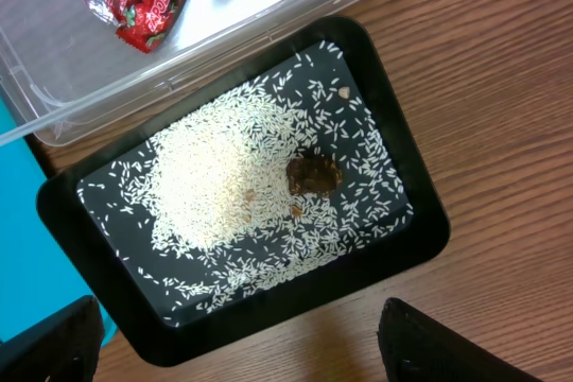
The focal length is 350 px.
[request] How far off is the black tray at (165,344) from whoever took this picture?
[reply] Around 12.5in.
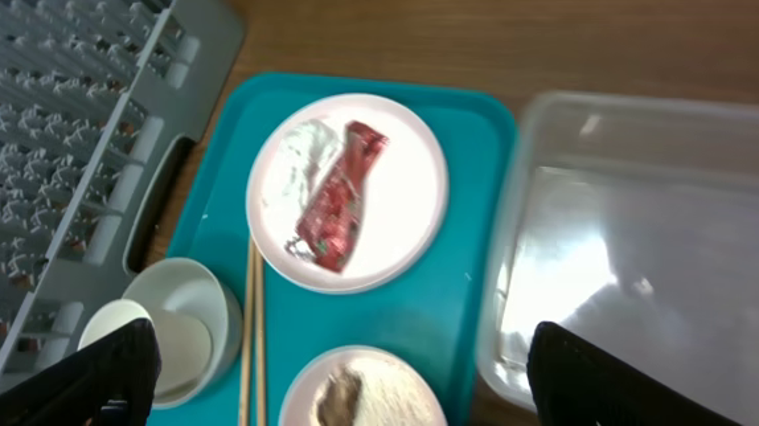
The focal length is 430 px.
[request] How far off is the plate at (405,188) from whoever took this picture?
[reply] Around 14.8in.
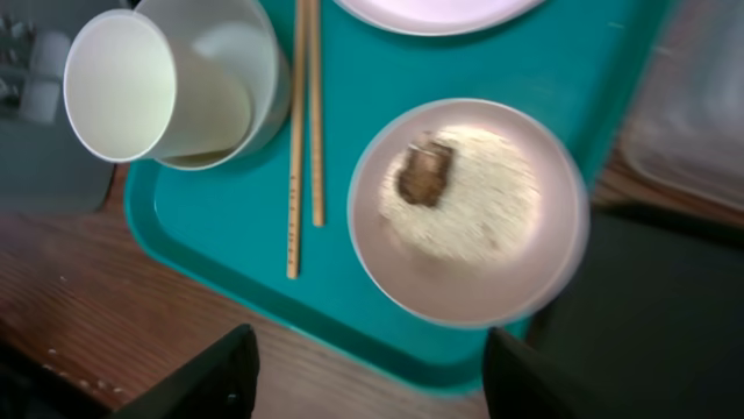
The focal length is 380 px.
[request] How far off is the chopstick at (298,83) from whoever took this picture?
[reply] Around 10.2in.
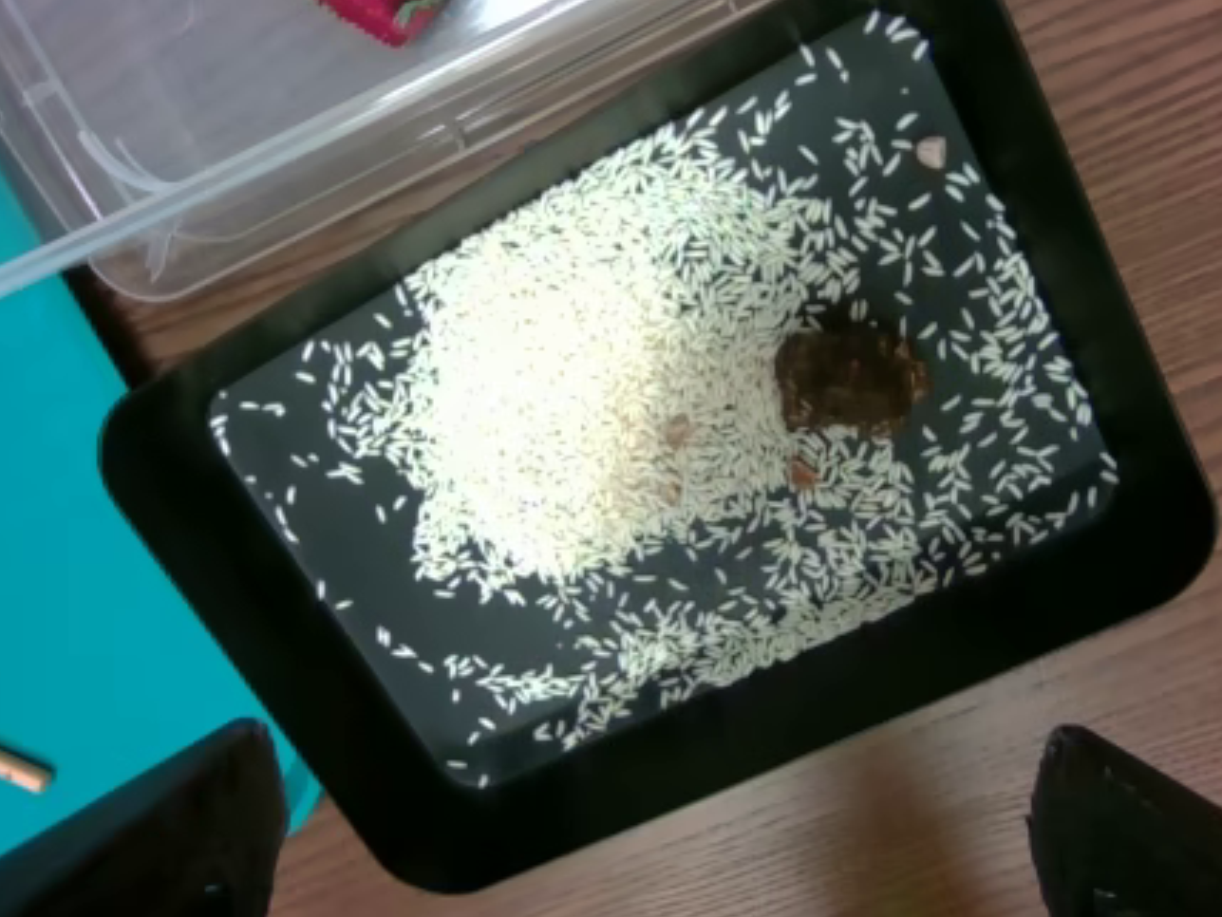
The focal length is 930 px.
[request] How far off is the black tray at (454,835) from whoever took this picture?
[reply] Around 12.5in.
